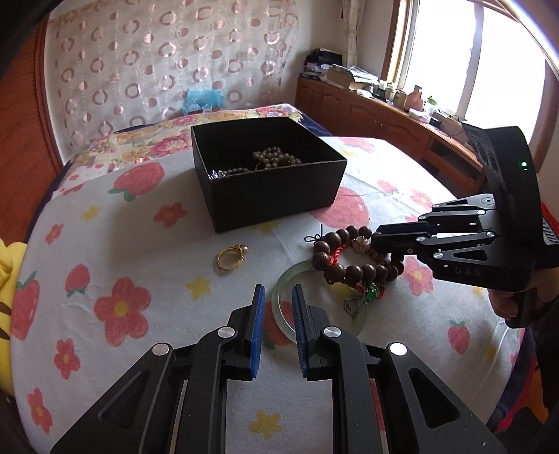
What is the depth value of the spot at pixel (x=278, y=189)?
17.4cm
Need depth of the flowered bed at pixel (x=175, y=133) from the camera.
97.9cm
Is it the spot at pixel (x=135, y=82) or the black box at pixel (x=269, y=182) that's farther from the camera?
the spot at pixel (x=135, y=82)
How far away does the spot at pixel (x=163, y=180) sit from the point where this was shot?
23.0cm
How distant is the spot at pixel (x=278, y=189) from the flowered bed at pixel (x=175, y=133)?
112.0cm
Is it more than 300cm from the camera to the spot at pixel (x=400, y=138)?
no
